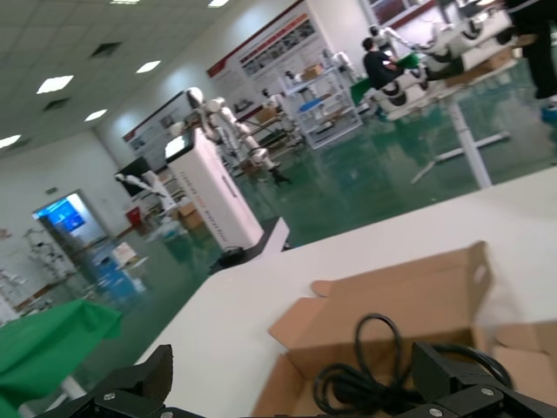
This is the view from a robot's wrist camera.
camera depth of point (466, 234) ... 57 cm
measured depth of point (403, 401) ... 33 cm
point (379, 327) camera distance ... 42 cm
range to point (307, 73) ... 646 cm
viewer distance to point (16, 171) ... 639 cm
